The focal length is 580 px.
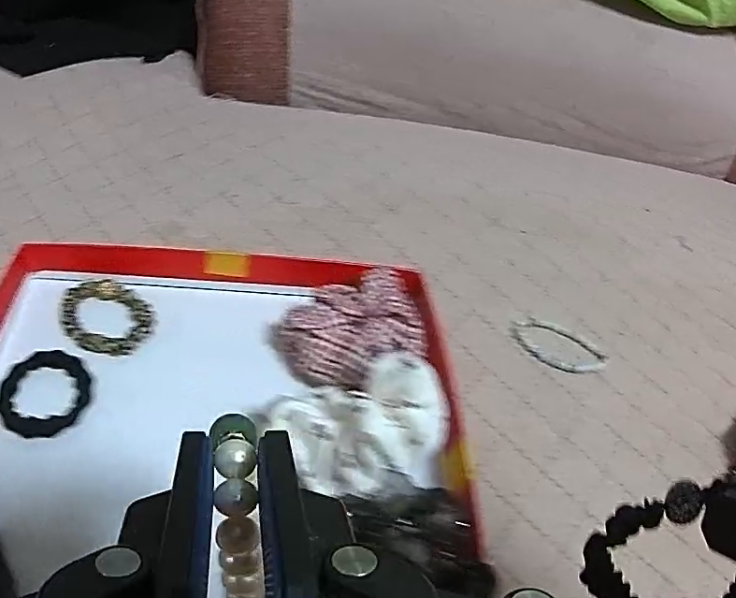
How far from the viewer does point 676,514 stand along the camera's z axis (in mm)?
145

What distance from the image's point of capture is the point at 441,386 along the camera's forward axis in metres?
0.32

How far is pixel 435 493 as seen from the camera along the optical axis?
0.803 feet

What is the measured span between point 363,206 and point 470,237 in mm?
91

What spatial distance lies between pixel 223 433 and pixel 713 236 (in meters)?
0.62

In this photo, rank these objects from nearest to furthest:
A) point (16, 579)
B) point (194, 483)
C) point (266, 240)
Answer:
point (194, 483)
point (16, 579)
point (266, 240)

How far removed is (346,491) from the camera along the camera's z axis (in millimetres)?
236

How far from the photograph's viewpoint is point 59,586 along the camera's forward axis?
0.07 meters

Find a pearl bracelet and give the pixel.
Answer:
(236, 534)

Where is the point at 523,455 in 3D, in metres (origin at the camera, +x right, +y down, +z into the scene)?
(0.095, 0.091, 0.326)

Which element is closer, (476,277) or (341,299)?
(341,299)

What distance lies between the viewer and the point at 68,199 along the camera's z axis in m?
0.40

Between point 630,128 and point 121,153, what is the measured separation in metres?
0.59

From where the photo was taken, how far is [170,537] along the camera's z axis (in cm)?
8.5

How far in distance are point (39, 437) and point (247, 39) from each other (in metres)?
0.47

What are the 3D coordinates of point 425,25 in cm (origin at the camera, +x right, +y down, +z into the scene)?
(7.3, -28.9, 56.9)

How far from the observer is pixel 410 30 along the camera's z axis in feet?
1.87

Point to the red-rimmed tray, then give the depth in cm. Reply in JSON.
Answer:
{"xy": [147, 266], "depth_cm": 34.4}

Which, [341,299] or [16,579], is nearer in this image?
[16,579]
